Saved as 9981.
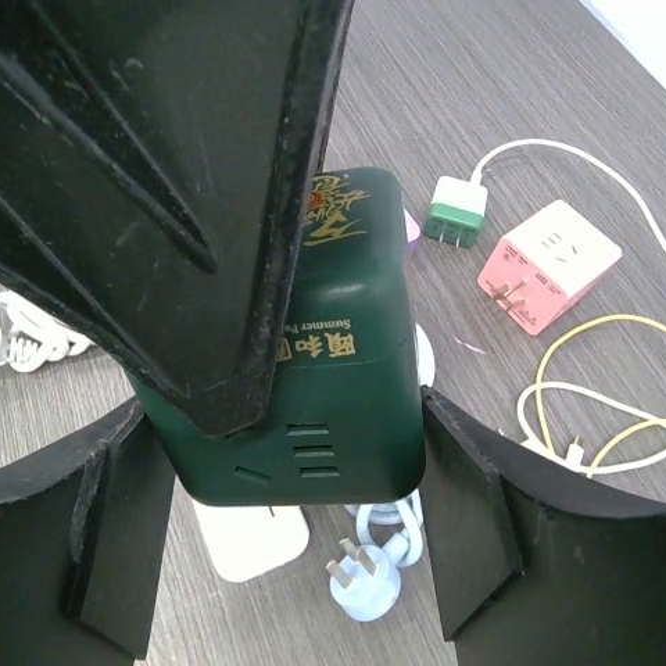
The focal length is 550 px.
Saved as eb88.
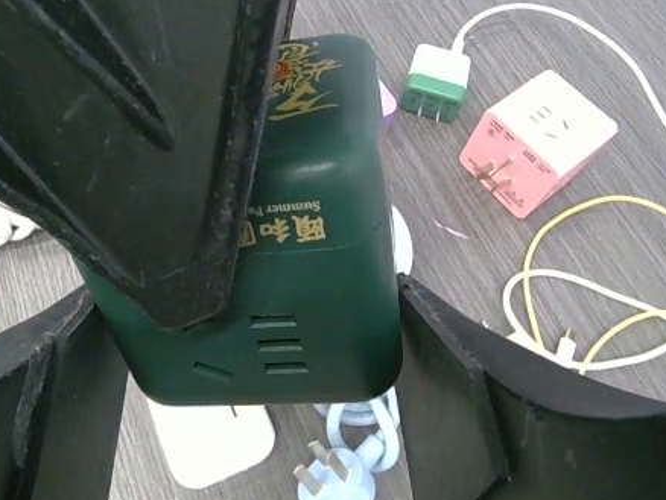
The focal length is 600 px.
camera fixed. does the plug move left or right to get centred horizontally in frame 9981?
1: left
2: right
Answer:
1: left
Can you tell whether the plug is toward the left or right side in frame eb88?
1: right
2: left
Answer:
1: right
